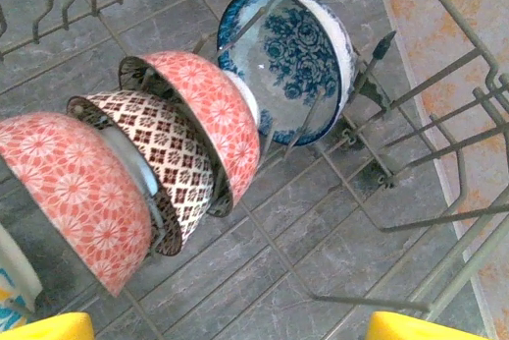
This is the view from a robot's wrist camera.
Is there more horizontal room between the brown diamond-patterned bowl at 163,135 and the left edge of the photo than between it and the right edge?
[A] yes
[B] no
B
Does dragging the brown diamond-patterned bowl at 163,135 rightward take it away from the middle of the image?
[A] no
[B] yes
A
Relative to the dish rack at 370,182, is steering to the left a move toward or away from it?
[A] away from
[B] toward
A
